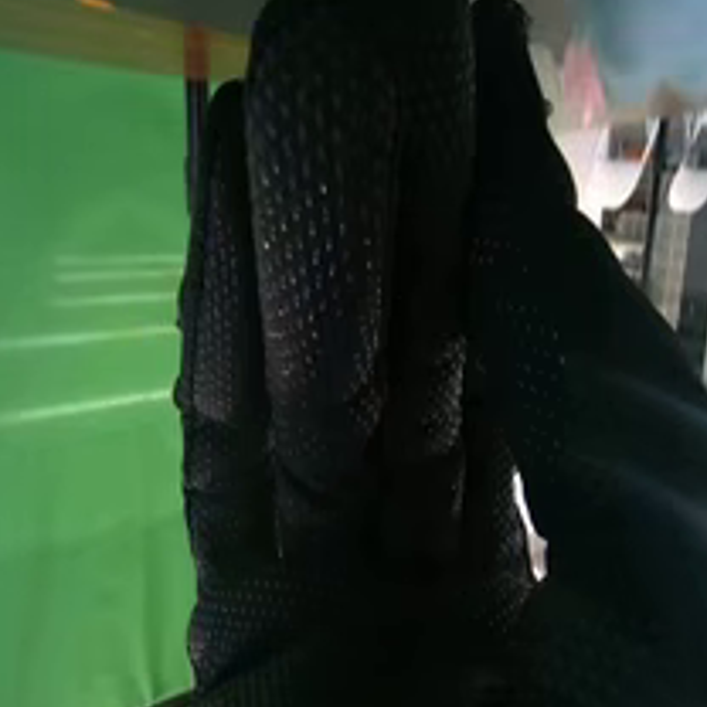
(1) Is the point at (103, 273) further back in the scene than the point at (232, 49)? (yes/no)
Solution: Yes.
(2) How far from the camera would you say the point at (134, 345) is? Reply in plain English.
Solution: That's 109.6cm.
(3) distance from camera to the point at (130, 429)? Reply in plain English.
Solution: Close to 113.1cm.
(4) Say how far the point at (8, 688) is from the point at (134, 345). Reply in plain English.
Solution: Best guess: 64.3cm.
